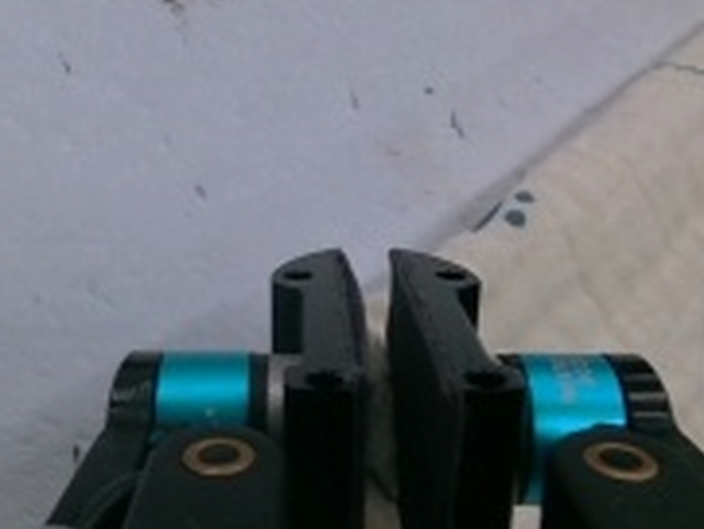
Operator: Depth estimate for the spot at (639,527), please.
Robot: The camera is 0.064 metres from the spot at (639,527).
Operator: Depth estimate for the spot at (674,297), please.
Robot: The camera is 0.148 metres from the spot at (674,297).
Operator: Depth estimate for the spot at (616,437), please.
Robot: The camera is 0.075 metres from the spot at (616,437).
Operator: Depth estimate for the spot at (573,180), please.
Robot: The camera is 0.154 metres from the spot at (573,180).
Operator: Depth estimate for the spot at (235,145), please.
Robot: The camera is 0.143 metres from the spot at (235,145).
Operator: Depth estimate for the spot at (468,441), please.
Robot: The camera is 0.077 metres from the spot at (468,441).
